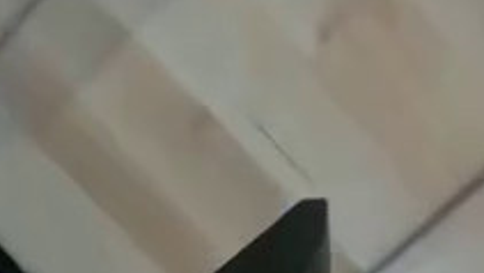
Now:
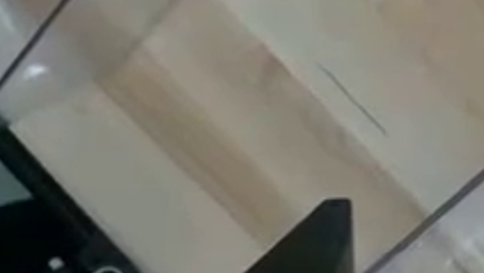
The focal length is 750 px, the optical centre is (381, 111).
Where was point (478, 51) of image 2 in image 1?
[408, 111]
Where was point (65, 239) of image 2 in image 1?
out of view
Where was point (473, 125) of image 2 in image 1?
[404, 183]
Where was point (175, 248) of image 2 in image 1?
out of view
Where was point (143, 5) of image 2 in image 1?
[76, 56]
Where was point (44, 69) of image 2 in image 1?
out of view
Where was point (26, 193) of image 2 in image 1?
out of view
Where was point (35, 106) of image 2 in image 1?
out of view
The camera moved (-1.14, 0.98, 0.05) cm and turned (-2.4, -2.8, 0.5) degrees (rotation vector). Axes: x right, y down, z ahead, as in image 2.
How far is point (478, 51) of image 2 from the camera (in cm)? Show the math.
Same point in image 1: (408, 111)
Lens distortion: small
Without the rotation = (408, 111) rotated by (2.4, 2.8, -0.5) degrees = (445, 79)
Shift in x = 445 − 478 = -33 px
Pixels from centre = 445 − 381 = 64 px
Depth = (focal length × move right − pixels from centre × move ahead) ÷ shift = (750 × (-1.14) − 64 × 0.05) ÷ (-33) = (-855 − 3.2) ÷ (-33) = -858.2 ÷ (-33) = 26.0 cm
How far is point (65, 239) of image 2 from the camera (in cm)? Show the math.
Same point in image 1: out of view, so can't triangulate
Estimated depth ≈ 36.3 cm
